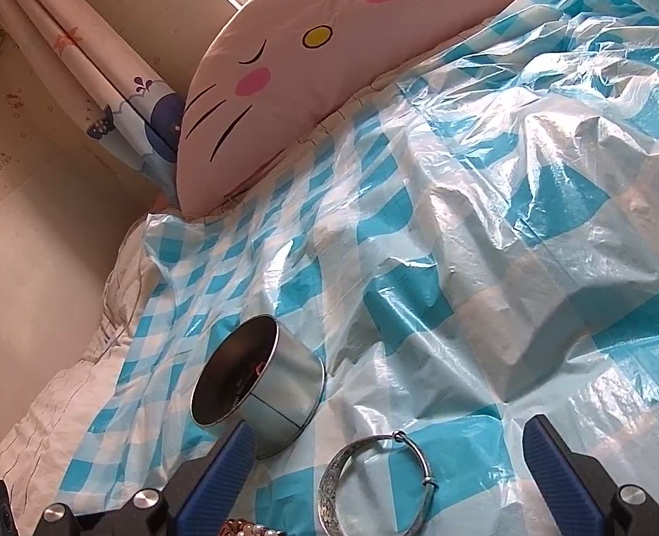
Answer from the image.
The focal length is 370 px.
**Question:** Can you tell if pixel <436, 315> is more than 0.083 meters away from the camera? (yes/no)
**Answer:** yes

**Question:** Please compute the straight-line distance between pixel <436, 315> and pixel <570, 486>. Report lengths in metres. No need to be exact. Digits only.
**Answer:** 0.14

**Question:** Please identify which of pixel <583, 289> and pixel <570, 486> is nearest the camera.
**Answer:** pixel <570, 486>

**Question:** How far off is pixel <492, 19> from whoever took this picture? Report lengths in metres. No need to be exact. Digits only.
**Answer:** 0.58

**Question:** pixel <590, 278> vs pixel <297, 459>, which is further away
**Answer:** pixel <297, 459>

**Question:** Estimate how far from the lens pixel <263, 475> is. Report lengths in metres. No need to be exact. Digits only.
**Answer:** 0.21

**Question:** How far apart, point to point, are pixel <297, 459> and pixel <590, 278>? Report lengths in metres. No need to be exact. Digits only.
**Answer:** 0.19

